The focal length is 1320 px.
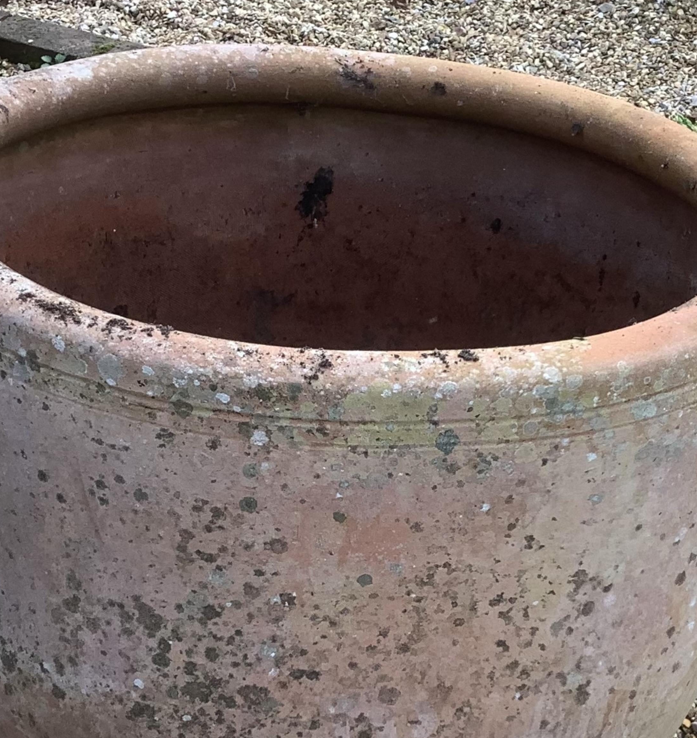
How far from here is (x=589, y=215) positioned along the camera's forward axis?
6.29 feet

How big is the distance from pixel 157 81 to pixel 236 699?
946mm

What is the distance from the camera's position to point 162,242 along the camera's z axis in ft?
6.71

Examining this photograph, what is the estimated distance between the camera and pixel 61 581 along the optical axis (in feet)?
4.32

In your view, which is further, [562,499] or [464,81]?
[464,81]

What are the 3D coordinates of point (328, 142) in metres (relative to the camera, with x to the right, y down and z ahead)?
(-0.03, -0.34, 2.04)

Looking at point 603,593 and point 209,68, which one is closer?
point 603,593

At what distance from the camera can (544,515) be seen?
1.23 meters

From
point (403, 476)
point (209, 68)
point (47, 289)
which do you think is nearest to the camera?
point (403, 476)

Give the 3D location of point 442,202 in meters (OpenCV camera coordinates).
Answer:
(0.14, -0.25, 2.05)

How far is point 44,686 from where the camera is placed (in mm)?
1408

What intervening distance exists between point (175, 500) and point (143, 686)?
0.23 meters

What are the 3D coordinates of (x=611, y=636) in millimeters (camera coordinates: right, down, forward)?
(271, 275, 1345)

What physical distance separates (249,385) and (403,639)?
0.30m

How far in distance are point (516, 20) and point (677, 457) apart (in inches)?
168

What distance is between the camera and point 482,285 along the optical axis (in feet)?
6.88

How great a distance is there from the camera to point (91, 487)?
1246 millimetres

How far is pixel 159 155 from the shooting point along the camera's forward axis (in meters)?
1.97

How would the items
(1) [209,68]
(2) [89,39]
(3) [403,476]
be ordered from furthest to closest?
(2) [89,39] > (1) [209,68] > (3) [403,476]

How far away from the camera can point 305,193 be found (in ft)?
6.84

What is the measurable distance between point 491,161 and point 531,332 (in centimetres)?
27

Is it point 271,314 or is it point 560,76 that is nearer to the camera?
point 271,314

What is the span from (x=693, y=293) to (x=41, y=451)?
900 millimetres
